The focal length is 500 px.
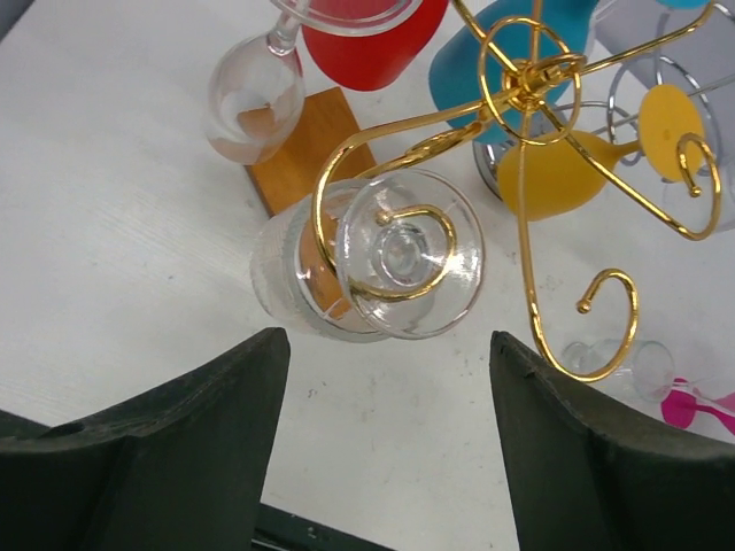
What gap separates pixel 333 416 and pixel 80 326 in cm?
23.7

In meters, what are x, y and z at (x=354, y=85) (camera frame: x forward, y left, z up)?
(0.327, 0.008, 0.124)

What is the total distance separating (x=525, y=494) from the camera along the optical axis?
0.334 ft

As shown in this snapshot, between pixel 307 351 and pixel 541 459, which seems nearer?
pixel 541 459

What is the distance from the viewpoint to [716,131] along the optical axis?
0.720 meters

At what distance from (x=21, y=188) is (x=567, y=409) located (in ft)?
1.552

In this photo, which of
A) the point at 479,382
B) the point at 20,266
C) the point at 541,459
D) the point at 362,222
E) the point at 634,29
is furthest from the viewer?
the point at 634,29

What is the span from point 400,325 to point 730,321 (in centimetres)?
80.4

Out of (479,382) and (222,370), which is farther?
(479,382)

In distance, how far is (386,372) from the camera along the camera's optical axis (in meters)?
0.522

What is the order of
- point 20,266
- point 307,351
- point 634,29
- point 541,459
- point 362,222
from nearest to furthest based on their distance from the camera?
point 541,459 < point 362,222 < point 20,266 < point 307,351 < point 634,29

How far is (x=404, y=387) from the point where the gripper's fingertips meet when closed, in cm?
39.3

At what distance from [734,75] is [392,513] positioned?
0.692 m

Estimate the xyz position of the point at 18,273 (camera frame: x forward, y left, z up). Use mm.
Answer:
(417, 279, 1)

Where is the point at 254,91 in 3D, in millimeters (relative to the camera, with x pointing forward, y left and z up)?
(263, 58, 95)

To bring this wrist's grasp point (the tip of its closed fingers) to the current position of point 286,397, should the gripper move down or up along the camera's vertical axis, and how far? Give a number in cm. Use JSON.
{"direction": "down", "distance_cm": 9.9}

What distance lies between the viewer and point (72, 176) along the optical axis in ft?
1.431

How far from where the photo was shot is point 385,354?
20.58 inches

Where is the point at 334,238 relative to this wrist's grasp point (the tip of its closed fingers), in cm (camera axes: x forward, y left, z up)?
(1.0, 1.6, 3.1)

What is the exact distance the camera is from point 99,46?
0.450 m

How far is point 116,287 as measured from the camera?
0.441m

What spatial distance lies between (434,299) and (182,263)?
1.146 ft

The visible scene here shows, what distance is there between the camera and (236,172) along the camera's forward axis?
1.584 feet

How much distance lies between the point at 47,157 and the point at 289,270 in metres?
0.352

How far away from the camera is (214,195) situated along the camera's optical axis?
1.556 feet

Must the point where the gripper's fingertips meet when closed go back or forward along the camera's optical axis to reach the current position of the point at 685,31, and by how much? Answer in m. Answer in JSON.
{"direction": "forward", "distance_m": 0.082}
